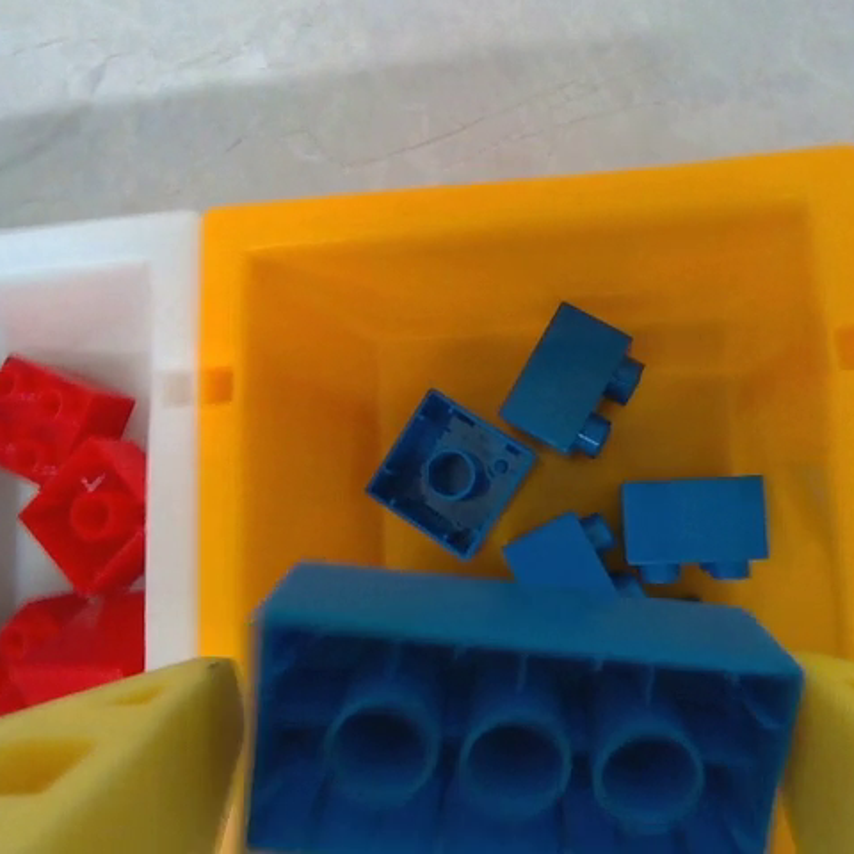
(1) After a left-right flip of the image, is the blue brick at (454, 470) to the left or right of the red lego brick at (43, 410)?
Solution: Left
(2) To move the red lego brick at (43, 410) onto the spot of the blue brick at (454, 470) by the shortest path, which way does it go in the image, left or right?
Solution: Right
(3) Does a rightward nudge carry the white bin at (95, 301) away from the centre or toward the centre of the image?
Solution: Toward the centre
